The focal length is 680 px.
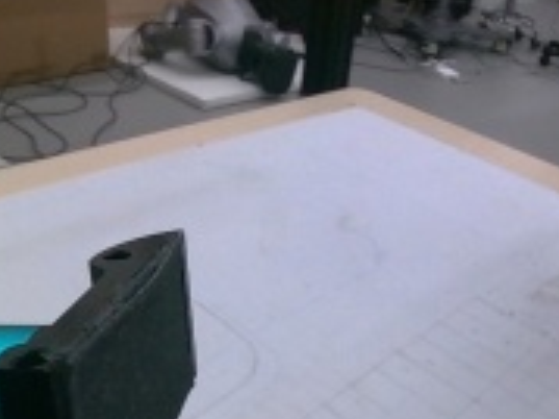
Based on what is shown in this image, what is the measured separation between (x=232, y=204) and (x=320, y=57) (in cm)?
112.3

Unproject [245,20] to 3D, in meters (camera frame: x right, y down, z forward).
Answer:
(-0.121, -0.716, 2.650)

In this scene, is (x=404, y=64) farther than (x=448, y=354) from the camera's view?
Yes

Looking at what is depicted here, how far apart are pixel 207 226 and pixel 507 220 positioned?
0.729ft

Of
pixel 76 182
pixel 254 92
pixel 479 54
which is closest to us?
pixel 76 182

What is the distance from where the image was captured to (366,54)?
11.163ft

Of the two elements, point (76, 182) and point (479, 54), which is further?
point (479, 54)

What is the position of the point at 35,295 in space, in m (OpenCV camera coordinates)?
(-0.126, 0.046, 0.374)

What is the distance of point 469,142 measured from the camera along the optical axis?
2.159 ft

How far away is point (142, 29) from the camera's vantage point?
2.795m

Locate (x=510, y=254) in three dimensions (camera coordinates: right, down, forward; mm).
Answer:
(160, 31, 452)

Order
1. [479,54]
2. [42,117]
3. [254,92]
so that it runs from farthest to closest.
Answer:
[479,54] → [254,92] → [42,117]

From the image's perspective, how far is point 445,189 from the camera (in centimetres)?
53.3

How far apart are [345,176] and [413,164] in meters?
0.072

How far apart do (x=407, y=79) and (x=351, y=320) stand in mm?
2858

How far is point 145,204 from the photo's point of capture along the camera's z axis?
468 mm

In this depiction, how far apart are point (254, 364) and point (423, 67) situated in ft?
10.390

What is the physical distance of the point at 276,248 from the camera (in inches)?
17.03

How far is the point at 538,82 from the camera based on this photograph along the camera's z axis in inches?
129.27

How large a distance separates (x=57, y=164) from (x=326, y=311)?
268mm

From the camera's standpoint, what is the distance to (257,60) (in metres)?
2.565

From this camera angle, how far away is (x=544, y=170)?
0.618m

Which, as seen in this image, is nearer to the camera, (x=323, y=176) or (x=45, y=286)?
(x=45, y=286)
